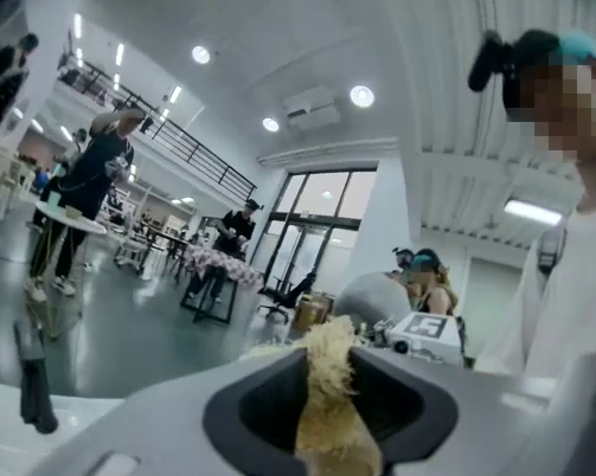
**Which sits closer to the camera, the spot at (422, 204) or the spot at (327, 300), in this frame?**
the spot at (422, 204)

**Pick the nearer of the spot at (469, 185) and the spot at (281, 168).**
the spot at (469, 185)

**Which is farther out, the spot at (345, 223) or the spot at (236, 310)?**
the spot at (345, 223)

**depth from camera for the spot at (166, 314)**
5 feet

